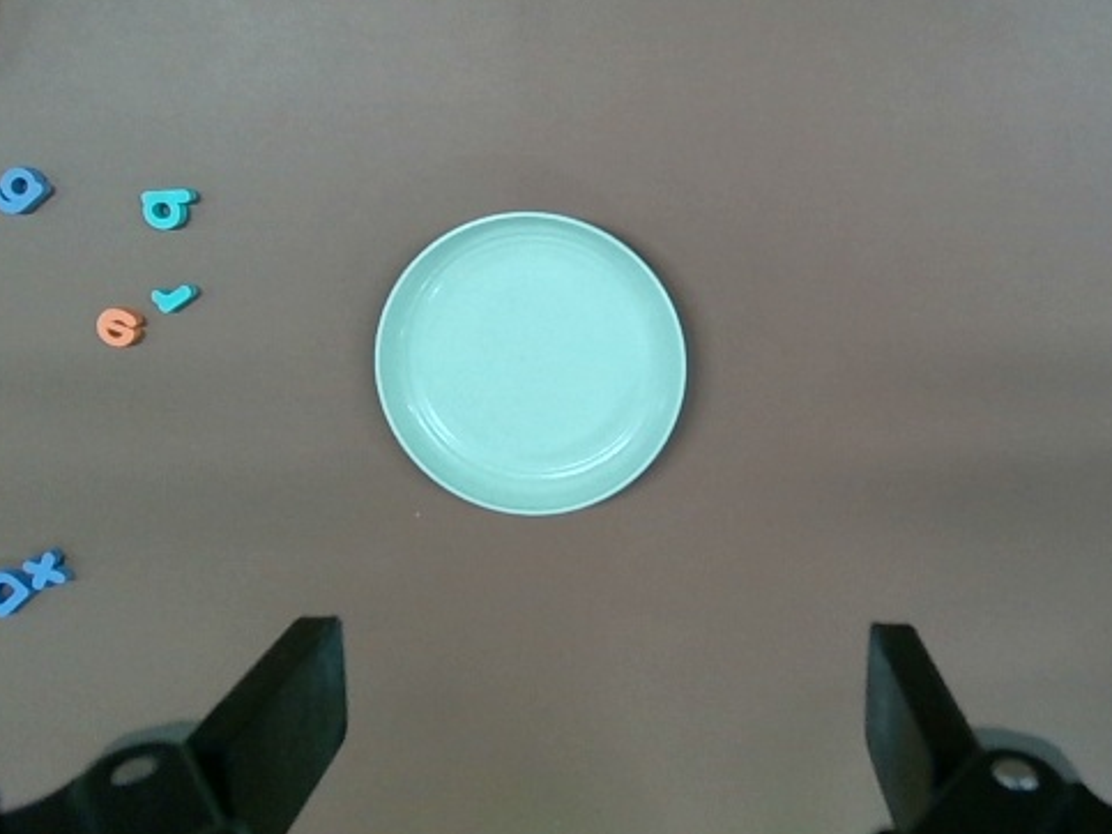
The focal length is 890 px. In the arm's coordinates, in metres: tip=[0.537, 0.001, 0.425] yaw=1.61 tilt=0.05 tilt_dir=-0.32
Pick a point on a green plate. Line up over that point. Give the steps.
Green plate: at (532, 362)
Where the gripper would land: (660, 311)
Error right in the image ~ -0.084 m
Error up in the image ~ -0.036 m
Image right, in the arm's axes = (cos(yaw), sin(yaw)) = (cos(1.61), sin(1.61)) = (-0.039, 0.999)
Image up, in the arm's axes = (-sin(yaw), cos(yaw)) = (-0.999, -0.039)
Move = error right * image right + error up * image up = -0.084 * (-0.039, 0.999) + (-0.036) * (-0.999, -0.039) = (0.039, -0.083) m
Goal = tip + move = (0.537, 0.001) + (0.039, -0.083) = (0.576, -0.082) m
Distance to move = sqrt(0.039**2 + (-0.083)**2) = 0.092 m
Lined up before moving (within 0.02 m)? 0.092 >= 0.02, so no
